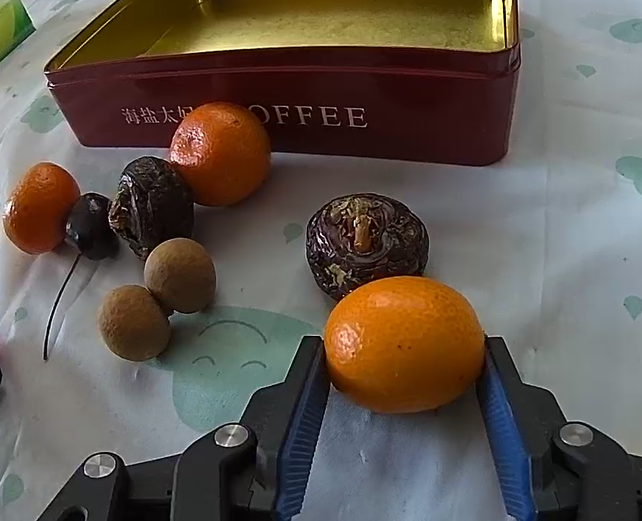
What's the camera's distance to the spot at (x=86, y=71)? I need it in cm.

Around 18.2 centimetres.

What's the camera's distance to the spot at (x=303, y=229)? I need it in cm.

Around 16.7 centimetres.

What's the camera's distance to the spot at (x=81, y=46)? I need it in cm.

Around 22.0 centimetres.

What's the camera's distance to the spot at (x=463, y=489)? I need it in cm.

Around 10.7 centimetres.

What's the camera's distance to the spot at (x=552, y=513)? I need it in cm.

Around 5.9 centimetres.

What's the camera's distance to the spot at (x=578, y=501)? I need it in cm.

Around 5.8 centimetres.

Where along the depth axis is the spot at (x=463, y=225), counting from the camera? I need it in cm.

Depth: 15.4 centimetres.

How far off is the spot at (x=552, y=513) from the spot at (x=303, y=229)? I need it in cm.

Looks like 12.8 centimetres.

